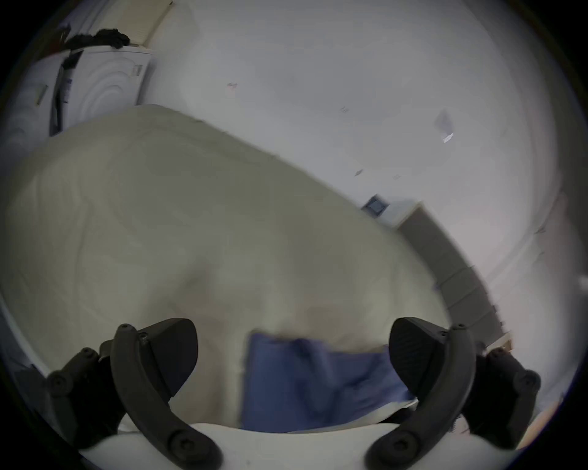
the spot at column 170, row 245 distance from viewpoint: 8.8 inches.
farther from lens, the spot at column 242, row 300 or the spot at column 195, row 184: The spot at column 195, row 184.
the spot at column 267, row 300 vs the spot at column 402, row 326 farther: The spot at column 267, row 300.
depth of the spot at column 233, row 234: 11.5 inches.
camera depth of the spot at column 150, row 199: 9.8 inches.
